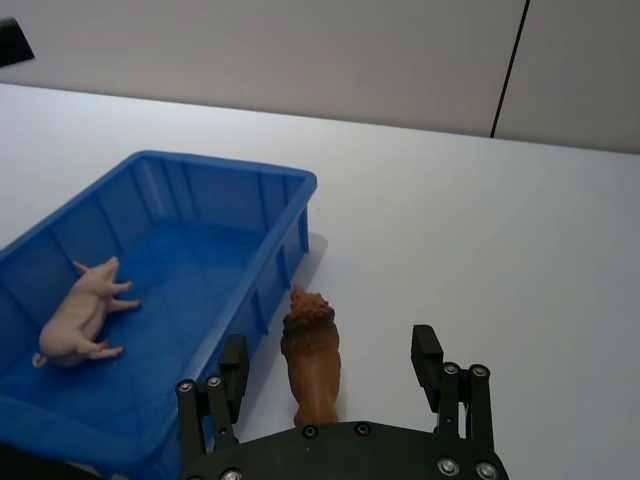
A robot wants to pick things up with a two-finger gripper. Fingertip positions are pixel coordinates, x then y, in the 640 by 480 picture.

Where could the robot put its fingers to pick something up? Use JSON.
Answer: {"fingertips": [[31, 359], [137, 340]]}

